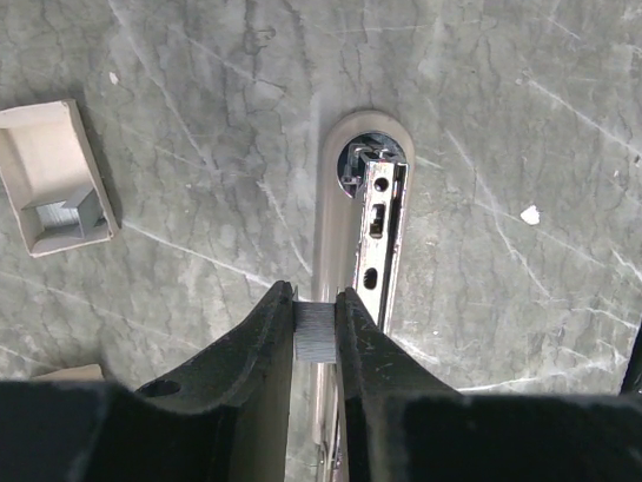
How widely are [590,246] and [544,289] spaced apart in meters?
0.029

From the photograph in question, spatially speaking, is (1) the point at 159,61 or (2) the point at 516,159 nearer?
(1) the point at 159,61

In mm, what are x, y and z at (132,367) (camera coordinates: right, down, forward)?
(-83, 56, 227)

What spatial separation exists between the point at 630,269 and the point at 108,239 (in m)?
0.234

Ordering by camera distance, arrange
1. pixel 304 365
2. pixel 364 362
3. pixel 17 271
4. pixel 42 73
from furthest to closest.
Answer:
pixel 304 365 → pixel 17 271 → pixel 42 73 → pixel 364 362

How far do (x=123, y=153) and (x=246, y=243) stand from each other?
0.060m

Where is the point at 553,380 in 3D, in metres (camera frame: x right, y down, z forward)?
(0.118, 0.070, 0.253)

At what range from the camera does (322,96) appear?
0.200 m

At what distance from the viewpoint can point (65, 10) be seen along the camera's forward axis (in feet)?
0.599

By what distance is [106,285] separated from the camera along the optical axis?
8.45 inches

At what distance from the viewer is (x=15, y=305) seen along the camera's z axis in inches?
8.41

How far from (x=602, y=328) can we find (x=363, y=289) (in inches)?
5.32

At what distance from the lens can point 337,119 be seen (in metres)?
0.204

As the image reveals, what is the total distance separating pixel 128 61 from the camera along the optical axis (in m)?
0.190

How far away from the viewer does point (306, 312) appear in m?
0.143

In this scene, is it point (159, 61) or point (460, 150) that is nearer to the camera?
point (159, 61)

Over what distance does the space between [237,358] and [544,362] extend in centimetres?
20.7

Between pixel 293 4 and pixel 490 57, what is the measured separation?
81mm

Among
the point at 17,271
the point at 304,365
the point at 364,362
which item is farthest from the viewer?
the point at 304,365

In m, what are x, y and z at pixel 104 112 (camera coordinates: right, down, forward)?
(-0.082, -0.049, 0.194)

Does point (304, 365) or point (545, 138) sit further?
point (304, 365)

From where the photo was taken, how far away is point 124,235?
0.209m

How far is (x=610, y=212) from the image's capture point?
0.751 feet
